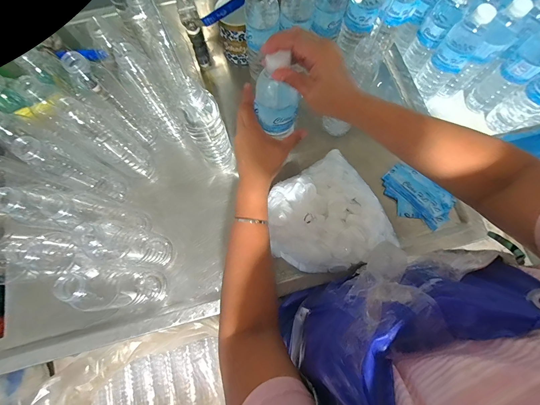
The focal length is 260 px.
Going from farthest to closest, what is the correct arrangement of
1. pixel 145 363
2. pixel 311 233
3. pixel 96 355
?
pixel 145 363 > pixel 96 355 > pixel 311 233

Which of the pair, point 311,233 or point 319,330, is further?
point 311,233

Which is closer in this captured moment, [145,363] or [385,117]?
[385,117]

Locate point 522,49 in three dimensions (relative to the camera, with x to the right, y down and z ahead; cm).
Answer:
(48.9, -29.6, 50.6)

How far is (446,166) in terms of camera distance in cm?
32.8

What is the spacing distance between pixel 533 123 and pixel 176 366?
1172 mm

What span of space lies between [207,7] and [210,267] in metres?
0.534

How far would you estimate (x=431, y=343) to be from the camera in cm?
20.3

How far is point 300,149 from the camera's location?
23.58 inches

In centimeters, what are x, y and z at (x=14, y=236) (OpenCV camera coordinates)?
(-37.5, 5.0, 38.3)

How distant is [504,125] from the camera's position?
0.585m

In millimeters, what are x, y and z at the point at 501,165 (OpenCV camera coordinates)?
(266, -42, 300)

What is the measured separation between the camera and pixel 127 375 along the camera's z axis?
2.764ft

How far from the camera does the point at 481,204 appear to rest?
13.04 inches

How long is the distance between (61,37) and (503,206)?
804mm

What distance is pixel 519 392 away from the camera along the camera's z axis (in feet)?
0.479

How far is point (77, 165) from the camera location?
0.471 metres

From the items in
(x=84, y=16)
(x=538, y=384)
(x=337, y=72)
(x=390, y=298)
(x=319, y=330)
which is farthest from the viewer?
(x=84, y=16)

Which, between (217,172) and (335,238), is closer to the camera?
(335,238)

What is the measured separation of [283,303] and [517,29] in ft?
2.334

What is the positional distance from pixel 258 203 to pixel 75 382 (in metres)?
0.651

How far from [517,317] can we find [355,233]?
0.257 meters

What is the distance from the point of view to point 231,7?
1.476ft
